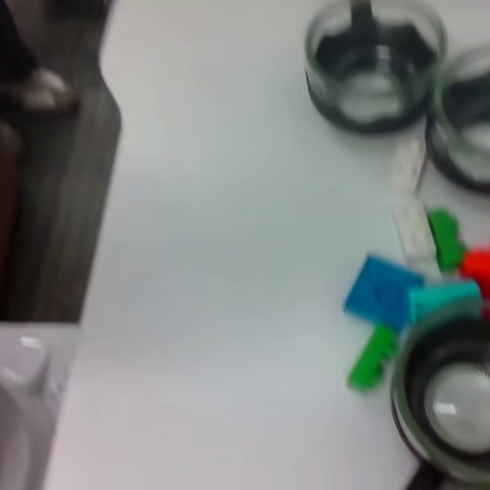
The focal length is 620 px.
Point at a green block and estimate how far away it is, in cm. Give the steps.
Pixel: (381, 349)
Endpoints: (358, 390), (391, 329)
Size in the image = √((391 − 358)² + (390 − 329)²) = 69 px
Physical size ≈ 3.3 cm
Depth = focal length × physical size / size in the image = 620 × 3.3 / 69 = 29.7 cm
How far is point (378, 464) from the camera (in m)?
0.284
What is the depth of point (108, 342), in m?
0.319
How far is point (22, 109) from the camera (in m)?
1.393
